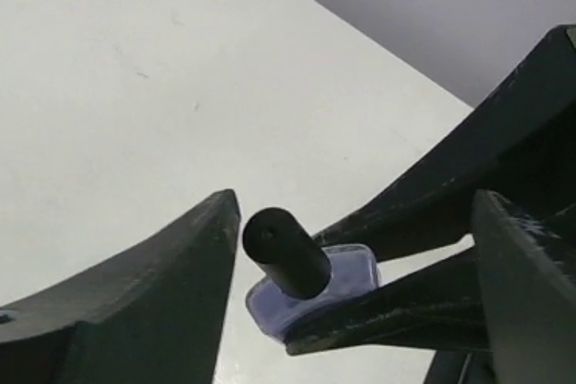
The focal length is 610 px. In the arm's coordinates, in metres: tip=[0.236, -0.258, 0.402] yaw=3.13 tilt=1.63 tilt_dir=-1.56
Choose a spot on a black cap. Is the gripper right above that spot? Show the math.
Black cap: pixel (277, 240)
Where the gripper would land: (317, 257)
Gap right in the image ≈ -0.016 m
Gap up in the image ≈ -0.009 m (measured in the arm's xy plane; from this camera angle, the point appears above the landing spot)
Image right, in the arm's axes = (cos(yaw), sin(yaw)) = (cos(3.13), sin(3.13)) = (-1.000, 0.012)
Image up, in the arm's axes = (-sin(yaw), cos(yaw)) = (-0.012, -1.000)
Move = gap right · image right + gap up · image up = -0.016 · (-1.000, 0.012) + (-0.009) · (-0.012, -1.000) = (0.016, 0.009) m
Goal = tip + move = (0.236, -0.258) + (0.016, 0.009) = (0.252, -0.249) m
Distance to move = √(0.016² + 0.009²) = 0.018 m
Lined up (within 0.02 m)? 0.018 < 0.02, so yes
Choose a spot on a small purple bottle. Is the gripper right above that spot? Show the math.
Small purple bottle: pixel (307, 277)
Where the gripper would land: (317, 257)
Gap right in the image ≈ -0.003 m
Gap up in the image ≈ -0.008 m
Image right, in the arm's axes = (cos(yaw), sin(yaw)) = (cos(3.13), sin(3.13)) = (-1.000, 0.012)
Image up, in the arm's axes = (-sin(yaw), cos(yaw)) = (-0.012, -1.000)
Move = gap right · image right + gap up · image up = -0.003 · (-1.000, 0.012) + (-0.008) · (-0.012, -1.000) = (0.003, 0.008) m
Goal = tip + move = (0.236, -0.258) + (0.003, 0.008) = (0.239, -0.250) m
Distance to move = √(0.003² + 0.008²) = 0.009 m
Lined up (within 0.02 m)? 0.009 < 0.02, so yes
